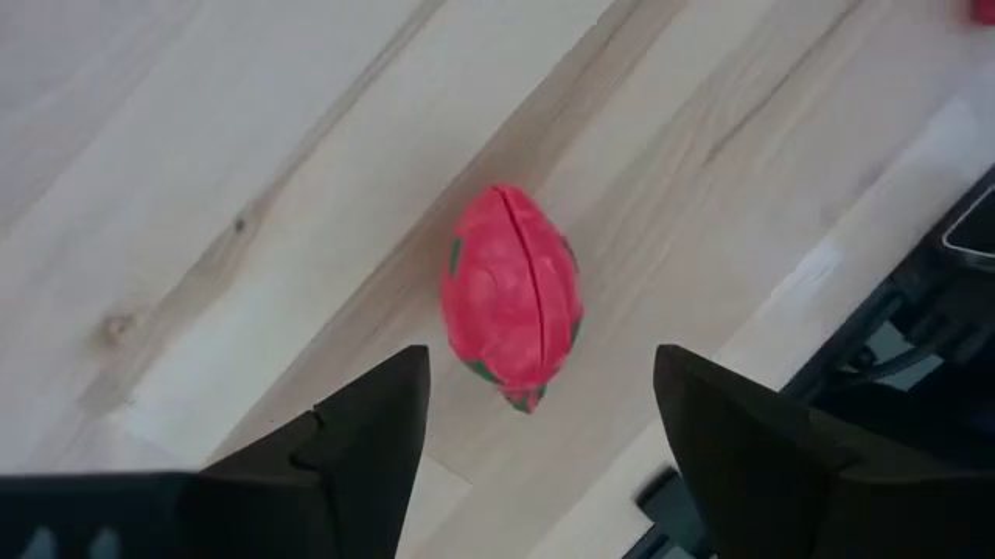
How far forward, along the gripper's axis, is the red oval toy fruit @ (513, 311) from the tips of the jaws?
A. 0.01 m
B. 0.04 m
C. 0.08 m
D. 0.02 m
B
